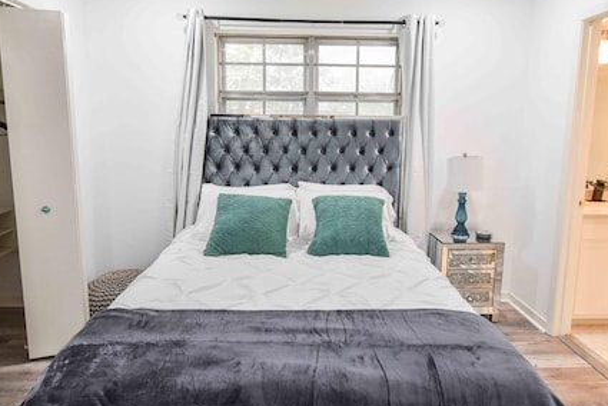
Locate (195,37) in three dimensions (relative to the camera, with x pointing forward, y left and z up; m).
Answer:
(2.89, 0.82, 1.25)

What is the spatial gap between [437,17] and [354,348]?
8.81 feet

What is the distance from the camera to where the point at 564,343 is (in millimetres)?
2765

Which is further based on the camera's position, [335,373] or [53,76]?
[53,76]

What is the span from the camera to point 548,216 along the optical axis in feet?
9.35

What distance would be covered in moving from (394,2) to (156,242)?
9.07 ft

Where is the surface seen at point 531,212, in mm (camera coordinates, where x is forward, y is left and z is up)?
(3055, -1815, -67)

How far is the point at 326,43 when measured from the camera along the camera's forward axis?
3.11 m

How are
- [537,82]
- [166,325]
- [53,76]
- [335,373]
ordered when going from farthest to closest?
[537,82] > [53,76] > [166,325] > [335,373]

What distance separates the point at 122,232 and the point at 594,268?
367cm

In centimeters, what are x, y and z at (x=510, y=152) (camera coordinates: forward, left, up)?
(322, -175, 44)

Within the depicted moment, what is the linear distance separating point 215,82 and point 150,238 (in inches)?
54.9

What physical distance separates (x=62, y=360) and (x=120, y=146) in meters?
2.10

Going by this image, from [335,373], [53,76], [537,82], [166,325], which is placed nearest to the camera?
[335,373]

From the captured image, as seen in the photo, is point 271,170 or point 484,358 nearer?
point 484,358

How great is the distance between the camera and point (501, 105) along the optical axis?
3.15 metres

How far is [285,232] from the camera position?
8.24 ft

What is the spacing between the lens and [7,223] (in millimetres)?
3212

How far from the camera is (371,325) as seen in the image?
1.65 metres

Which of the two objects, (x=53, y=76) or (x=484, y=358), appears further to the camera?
(x=53, y=76)

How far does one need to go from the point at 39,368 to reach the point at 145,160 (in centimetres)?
154

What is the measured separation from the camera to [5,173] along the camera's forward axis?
322cm

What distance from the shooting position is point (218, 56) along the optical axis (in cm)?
309
